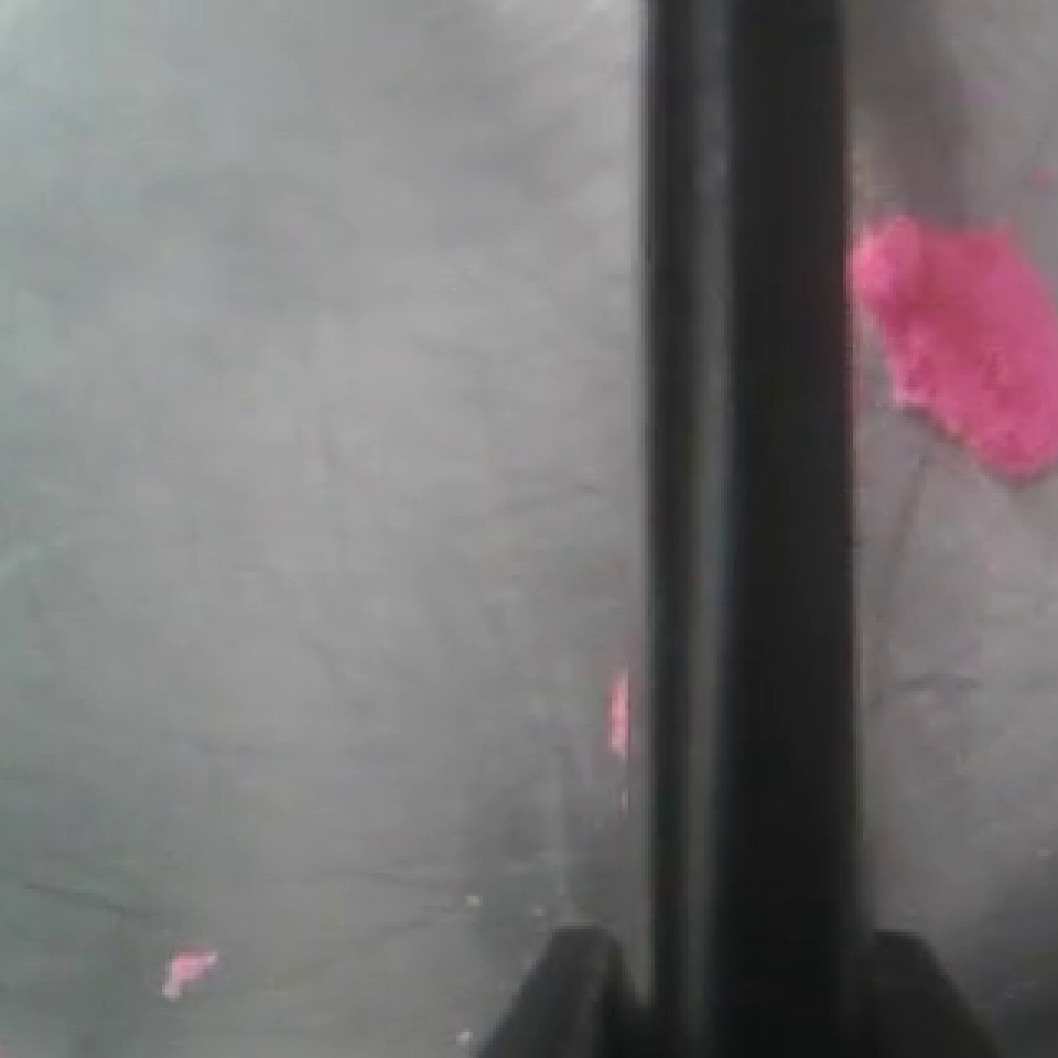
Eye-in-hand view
- Estimate the pink dough at (960, 312)'s real width, not how big it looks in the image.
- ~1.3 centimeters
- How far off is the pink dough at (960, 312) from whoever took this picture?
- ~12.3 centimeters
- longest dimension the pink dough at (960, 312)
- ~2.1 centimeters
